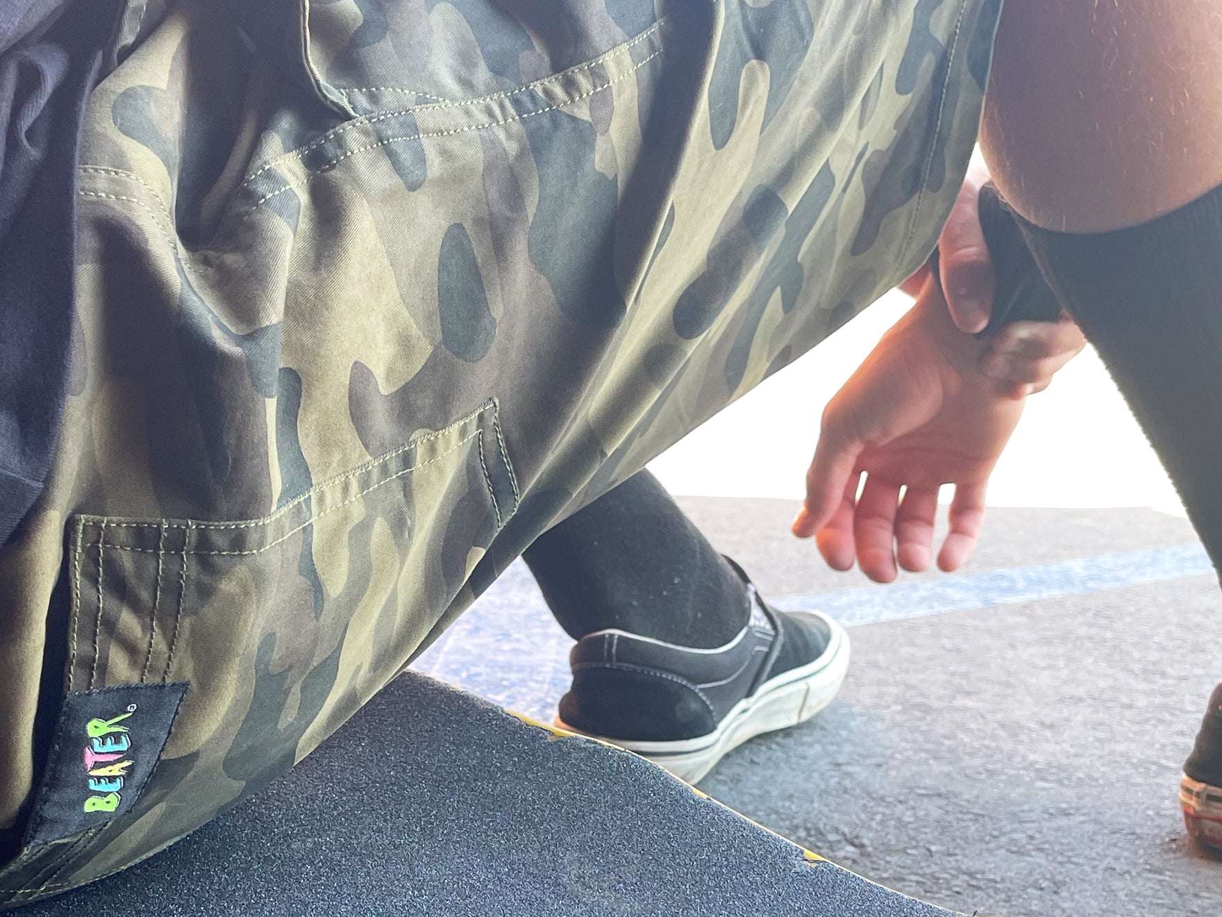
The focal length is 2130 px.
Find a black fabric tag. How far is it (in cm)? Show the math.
Location: (101, 757)
Edge pixels: (26, 849), (157, 687)
Size in the image = √((157 - 26)² + (849 - 687)²) = 208 px
True size ≈ 4.8 cm
Depth = focal length · true size / size in the image = 2130 · 4.8 / 208 = 49.2 cm
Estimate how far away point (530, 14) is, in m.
0.512
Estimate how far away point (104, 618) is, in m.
0.478
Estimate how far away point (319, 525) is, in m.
0.498
